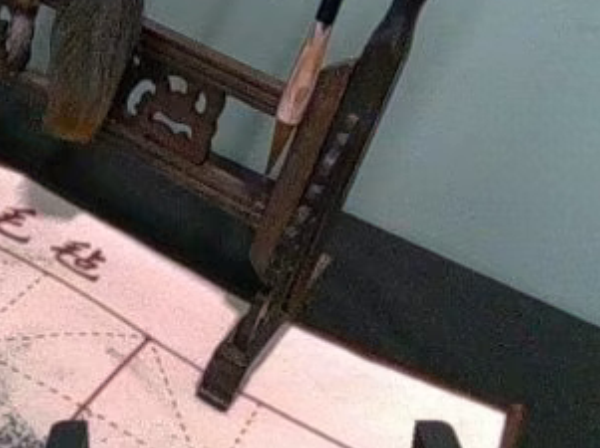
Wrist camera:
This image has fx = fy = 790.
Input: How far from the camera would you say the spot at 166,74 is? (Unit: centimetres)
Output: It's about 30 centimeters away.
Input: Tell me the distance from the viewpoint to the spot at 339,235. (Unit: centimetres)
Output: Maybe 42 centimeters.
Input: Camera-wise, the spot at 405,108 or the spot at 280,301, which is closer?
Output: The spot at 280,301 is closest.
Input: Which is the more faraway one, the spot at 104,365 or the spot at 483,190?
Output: Probably the spot at 483,190.
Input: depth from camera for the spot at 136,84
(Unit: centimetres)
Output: It's about 31 centimeters away.
